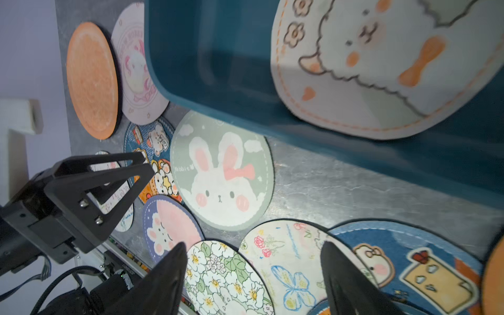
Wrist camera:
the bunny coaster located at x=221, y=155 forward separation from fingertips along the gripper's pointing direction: 0.158 metres
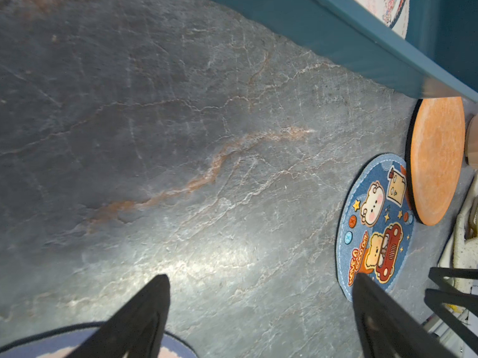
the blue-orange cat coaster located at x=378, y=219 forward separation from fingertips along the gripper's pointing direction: 0.142 metres
